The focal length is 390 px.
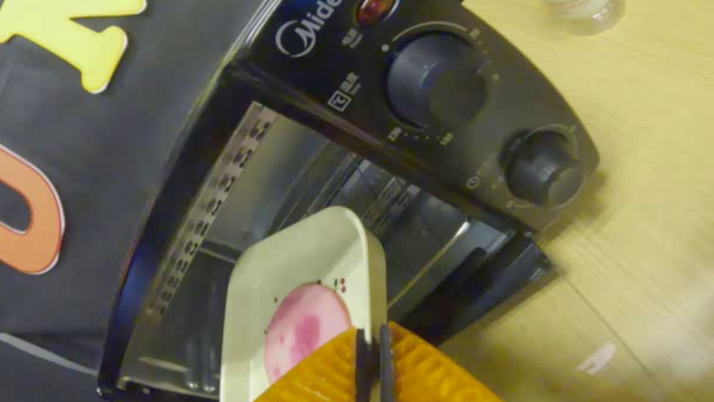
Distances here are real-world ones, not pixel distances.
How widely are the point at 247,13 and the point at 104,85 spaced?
0.855ft

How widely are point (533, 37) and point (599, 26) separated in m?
0.081

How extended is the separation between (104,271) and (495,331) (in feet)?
2.275

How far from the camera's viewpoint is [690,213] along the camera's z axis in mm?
141

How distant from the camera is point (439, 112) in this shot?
0.120 meters

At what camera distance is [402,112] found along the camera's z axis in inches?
4.88

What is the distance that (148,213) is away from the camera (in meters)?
0.138

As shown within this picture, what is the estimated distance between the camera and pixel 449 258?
0.210 m

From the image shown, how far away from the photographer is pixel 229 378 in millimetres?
211

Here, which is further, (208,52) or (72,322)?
(72,322)

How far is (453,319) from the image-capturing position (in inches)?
8.47

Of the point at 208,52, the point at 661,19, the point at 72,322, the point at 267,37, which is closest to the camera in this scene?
the point at 267,37

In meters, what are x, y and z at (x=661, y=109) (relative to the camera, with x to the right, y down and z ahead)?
(0.187, -0.061, 0.172)

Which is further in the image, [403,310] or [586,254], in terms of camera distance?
[403,310]

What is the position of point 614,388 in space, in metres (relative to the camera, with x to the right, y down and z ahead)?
(0.127, 0.110, 0.136)

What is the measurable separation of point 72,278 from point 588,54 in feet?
2.888

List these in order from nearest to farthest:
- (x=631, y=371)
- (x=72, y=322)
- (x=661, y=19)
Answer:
(x=631, y=371), (x=661, y=19), (x=72, y=322)

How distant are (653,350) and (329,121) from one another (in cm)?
19.1

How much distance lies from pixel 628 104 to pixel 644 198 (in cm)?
7.6

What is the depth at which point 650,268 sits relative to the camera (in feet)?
0.495

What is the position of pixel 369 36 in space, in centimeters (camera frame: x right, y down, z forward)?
(0.4, -5.7, 10.8)

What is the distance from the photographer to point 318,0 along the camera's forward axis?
9.9cm

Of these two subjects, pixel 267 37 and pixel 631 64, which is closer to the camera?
pixel 267 37
